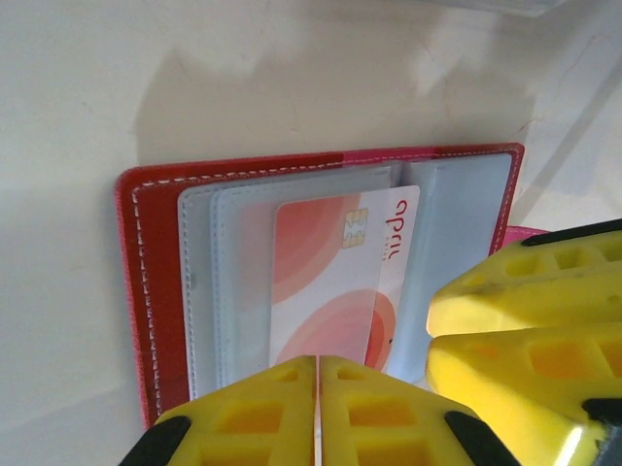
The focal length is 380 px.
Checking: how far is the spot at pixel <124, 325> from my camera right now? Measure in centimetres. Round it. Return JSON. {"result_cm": 9}
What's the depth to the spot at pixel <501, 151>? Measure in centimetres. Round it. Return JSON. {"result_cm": 16}
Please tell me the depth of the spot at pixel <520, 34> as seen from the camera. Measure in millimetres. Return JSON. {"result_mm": 142}
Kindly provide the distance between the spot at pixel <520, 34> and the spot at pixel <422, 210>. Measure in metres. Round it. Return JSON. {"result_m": 0.08}
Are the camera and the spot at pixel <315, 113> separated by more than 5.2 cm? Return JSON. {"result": true}
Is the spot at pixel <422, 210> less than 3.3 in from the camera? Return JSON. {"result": false}
